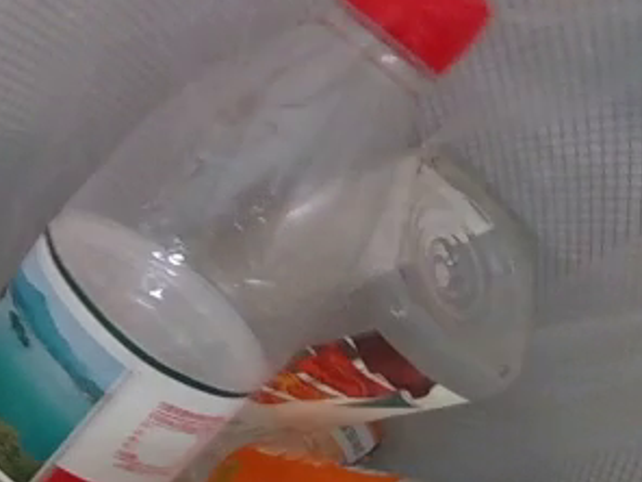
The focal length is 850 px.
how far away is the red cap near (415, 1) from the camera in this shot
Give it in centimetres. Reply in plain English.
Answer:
Looking through the camera, the red cap near (415, 1) is about 17.9 cm away.
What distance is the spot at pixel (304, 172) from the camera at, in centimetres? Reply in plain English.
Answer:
The spot at pixel (304, 172) is at a depth of 20.2 cm.
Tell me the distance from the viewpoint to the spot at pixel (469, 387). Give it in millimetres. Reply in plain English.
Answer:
Seen from the camera, the spot at pixel (469, 387) lies at a depth of 240 mm.
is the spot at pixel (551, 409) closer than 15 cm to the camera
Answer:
Nope.
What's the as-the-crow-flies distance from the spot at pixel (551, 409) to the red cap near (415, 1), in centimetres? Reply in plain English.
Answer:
Straight-line distance, the spot at pixel (551, 409) to the red cap near (415, 1): 15.5 cm.
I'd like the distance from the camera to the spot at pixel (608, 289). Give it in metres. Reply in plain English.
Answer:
The camera is separated from the spot at pixel (608, 289) by 0.265 m.
